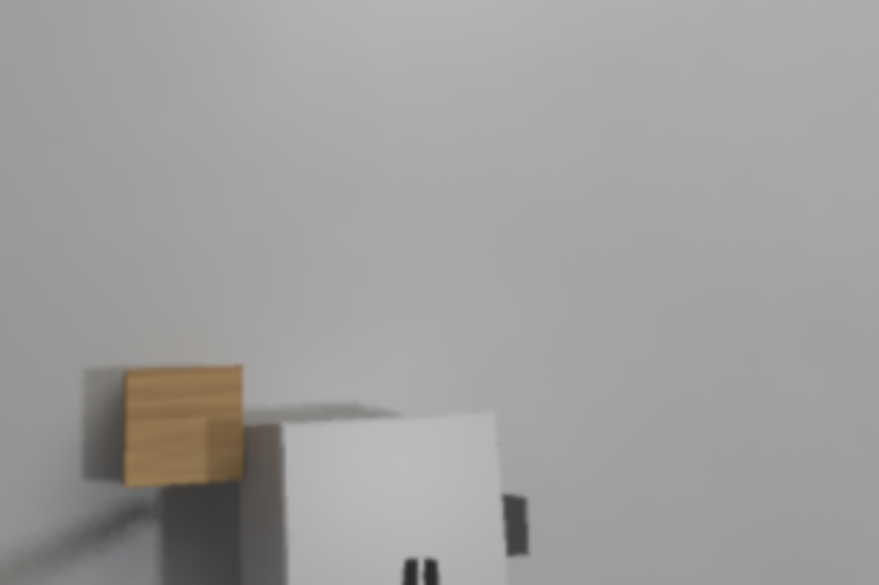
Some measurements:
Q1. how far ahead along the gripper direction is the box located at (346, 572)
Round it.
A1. 4 centimetres

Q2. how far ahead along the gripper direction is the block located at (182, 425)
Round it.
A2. 7 centimetres

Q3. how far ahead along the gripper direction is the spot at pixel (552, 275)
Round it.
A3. 15 centimetres

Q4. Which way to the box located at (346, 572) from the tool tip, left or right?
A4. left

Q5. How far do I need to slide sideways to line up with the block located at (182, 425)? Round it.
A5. left: 6 centimetres

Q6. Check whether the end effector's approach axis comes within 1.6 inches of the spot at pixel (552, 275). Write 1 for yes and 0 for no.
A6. 0

